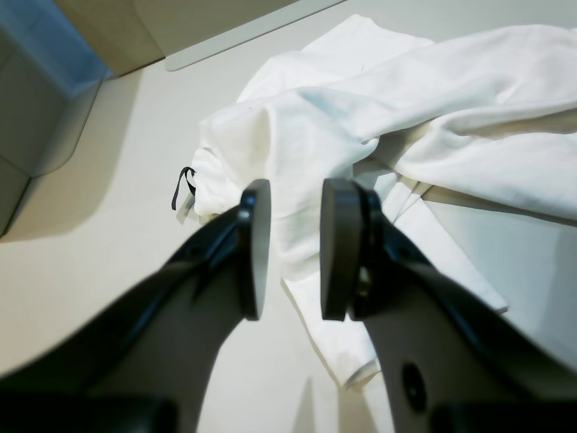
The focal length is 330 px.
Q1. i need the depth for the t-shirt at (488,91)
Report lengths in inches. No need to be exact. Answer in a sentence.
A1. The z-distance from the camera to the t-shirt at (488,91) is 10 in.

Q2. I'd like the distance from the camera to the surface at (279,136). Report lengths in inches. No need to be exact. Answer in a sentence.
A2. The z-distance from the camera to the surface at (279,136) is 9 in.

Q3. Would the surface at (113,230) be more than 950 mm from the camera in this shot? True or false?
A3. False.

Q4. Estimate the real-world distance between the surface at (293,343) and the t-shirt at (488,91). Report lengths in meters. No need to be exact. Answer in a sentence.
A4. The direct distance between the surface at (293,343) and the t-shirt at (488,91) works out to 0.26 m.

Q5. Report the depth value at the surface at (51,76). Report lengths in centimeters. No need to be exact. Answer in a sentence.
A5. The surface at (51,76) has a depth from the camera of 60 cm.

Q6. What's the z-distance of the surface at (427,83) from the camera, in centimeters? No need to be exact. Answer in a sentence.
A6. The range from the camera to the surface at (427,83) is 28 cm.

